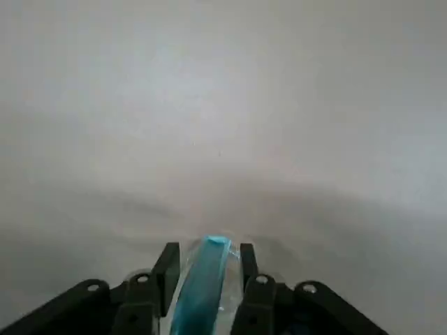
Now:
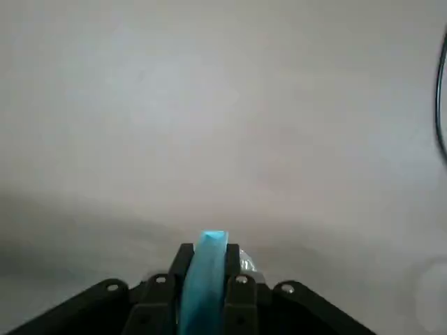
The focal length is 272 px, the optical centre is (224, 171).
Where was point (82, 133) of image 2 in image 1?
[28, 202]
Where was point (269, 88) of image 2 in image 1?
[280, 156]
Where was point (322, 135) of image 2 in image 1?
[353, 226]
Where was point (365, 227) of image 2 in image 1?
out of view
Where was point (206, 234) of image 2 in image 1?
moved
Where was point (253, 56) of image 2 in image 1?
[259, 108]
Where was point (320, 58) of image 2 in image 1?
[358, 116]
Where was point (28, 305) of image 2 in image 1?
out of view
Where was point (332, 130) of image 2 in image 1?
[368, 220]
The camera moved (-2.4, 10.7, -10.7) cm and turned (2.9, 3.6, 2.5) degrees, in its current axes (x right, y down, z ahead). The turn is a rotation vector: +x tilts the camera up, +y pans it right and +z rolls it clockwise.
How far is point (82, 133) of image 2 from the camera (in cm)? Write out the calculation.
Match in image 1: (28, 202)
Lens distortion: small
Corrected for the turn = (28, 202) rotated by (-2.9, -3.6, -2.5) degrees = (1, 227)
Parallax in y = 227 - 133 = 94 px
Pixels from centre = 227 - 171 = 56 px
Depth = (focal length * move down - pixels from centre * move ahead) / parallax = (272 * 10.7 - 56 * (-10.7)) / 94 = (2910.4 - (-599.2)) / 94 = 3509.6 / 94 = 37.3 cm
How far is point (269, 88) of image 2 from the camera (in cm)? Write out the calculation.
Match in image 1: (280, 156)
Lens distortion: small
Corrected for the turn = (280, 156) rotated by (-2.9, -3.6, -2.5) degrees = (262, 168)
Parallax in y = 168 - 88 = 80 px
Pixels from centre = 168 - 171 = -3 px
Depth = (focal length * move down - pixels from centre * move ahead) / parallax = (272 * 10.7 - (-3) * (-10.7)) / 80 = (2910.4 - 32.1) / 80 = 2878.3 / 80 = 36.0 cm
